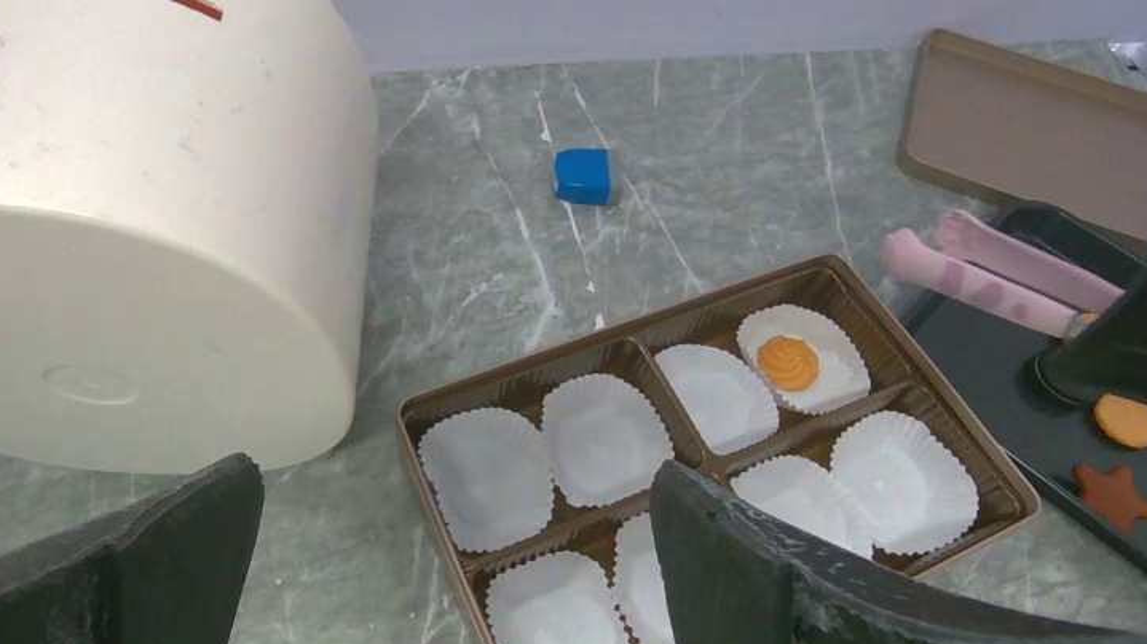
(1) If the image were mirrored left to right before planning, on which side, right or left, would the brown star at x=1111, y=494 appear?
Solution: Left
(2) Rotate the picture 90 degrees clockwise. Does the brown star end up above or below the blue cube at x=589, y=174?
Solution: Below
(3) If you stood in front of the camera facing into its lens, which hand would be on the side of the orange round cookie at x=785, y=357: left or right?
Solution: Left
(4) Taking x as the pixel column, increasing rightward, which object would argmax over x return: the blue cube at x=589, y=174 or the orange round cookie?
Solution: The orange round cookie
